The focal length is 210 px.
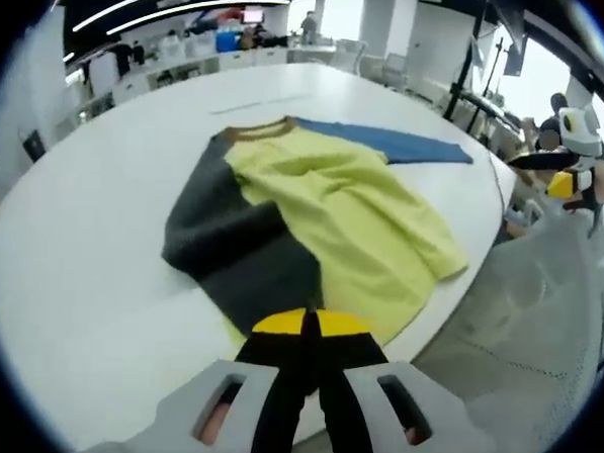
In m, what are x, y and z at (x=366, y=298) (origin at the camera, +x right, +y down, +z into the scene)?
(0.059, 0.067, 0.185)

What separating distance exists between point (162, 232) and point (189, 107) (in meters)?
0.434

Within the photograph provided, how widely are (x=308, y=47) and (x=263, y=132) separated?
10.275 feet

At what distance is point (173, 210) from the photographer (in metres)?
0.218

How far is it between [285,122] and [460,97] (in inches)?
32.26

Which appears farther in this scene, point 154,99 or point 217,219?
point 154,99

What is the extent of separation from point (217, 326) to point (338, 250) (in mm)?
136

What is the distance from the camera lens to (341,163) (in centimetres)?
30.3

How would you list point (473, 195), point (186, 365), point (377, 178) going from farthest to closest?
point (473, 195)
point (377, 178)
point (186, 365)

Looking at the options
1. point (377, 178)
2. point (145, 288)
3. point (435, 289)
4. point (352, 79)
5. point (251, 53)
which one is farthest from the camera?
point (251, 53)

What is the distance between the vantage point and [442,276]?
0.646 feet

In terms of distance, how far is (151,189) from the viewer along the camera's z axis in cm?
25.6

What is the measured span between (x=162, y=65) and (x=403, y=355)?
8.278ft

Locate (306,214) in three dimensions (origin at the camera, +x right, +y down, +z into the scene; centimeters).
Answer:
(0.4, -1.2, 22.9)

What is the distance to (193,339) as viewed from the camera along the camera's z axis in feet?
0.487

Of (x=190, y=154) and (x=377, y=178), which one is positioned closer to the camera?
(x=377, y=178)

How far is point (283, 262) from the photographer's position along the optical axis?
0.203 meters

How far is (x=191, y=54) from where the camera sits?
1.446 meters

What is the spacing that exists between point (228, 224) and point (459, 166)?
0.473 meters

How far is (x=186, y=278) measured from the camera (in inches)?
7.22

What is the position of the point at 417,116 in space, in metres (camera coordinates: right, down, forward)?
(0.357, -0.340, 0.534)

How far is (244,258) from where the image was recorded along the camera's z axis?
20.1cm

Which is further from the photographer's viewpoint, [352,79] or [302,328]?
[352,79]
